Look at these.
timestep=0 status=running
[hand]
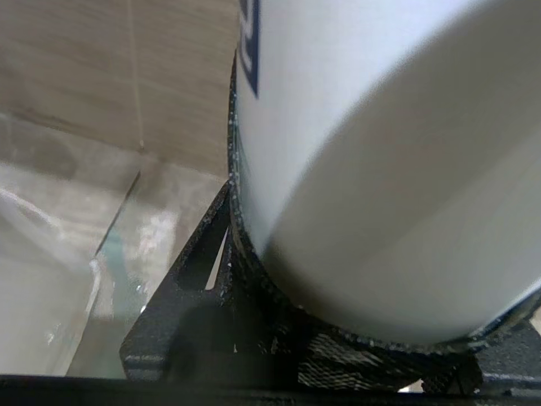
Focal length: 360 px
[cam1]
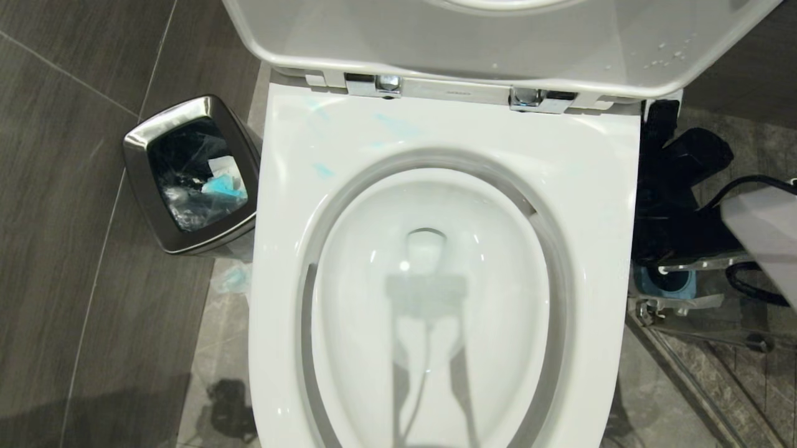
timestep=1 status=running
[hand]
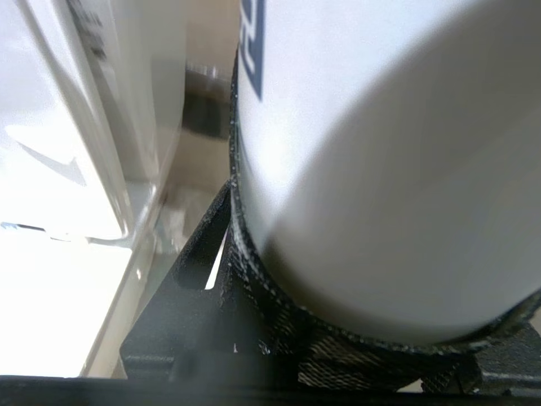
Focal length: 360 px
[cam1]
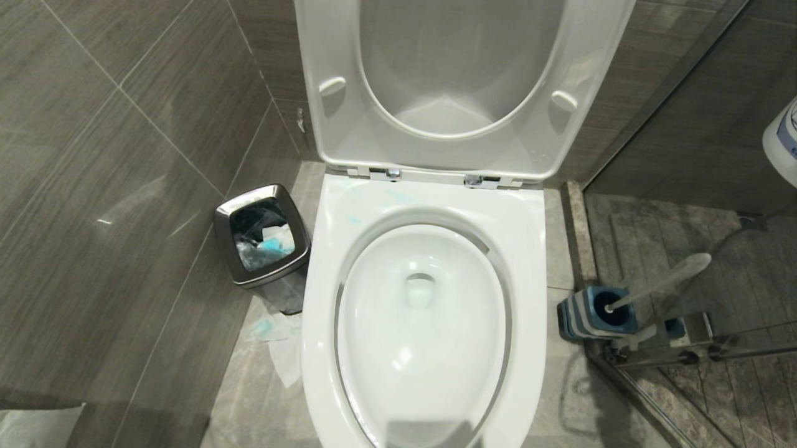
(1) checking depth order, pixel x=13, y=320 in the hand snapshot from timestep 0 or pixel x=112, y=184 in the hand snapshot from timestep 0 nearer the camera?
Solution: Comparing pixel x=13, y=320 in the hand snapshot from timestep 0 with pixel x=112, y=184 in the hand snapshot from timestep 0, the nearer to the camera is pixel x=13, y=320 in the hand snapshot from timestep 0.
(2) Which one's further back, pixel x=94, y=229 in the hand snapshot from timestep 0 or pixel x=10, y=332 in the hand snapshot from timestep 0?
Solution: Looking at pixel x=94, y=229 in the hand snapshot from timestep 0 and pixel x=10, y=332 in the hand snapshot from timestep 0, the one further back is pixel x=94, y=229 in the hand snapshot from timestep 0.
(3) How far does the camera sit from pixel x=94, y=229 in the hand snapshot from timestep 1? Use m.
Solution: Pixel x=94, y=229 in the hand snapshot from timestep 1 is at a depth of 0.399 meters.
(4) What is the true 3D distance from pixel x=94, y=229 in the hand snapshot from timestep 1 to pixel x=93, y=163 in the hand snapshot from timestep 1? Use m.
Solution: Pixel x=94, y=229 in the hand snapshot from timestep 1 and pixel x=93, y=163 in the hand snapshot from timestep 1 are 0.122 meters apart.
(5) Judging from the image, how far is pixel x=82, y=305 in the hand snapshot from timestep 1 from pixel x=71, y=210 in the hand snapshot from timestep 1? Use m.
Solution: The segment joining pixel x=82, y=305 in the hand snapshot from timestep 1 and pixel x=71, y=210 in the hand snapshot from timestep 1 has a length of 0.116 meters.
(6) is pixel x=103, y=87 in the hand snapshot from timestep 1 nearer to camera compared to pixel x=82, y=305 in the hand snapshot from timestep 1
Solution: Yes.
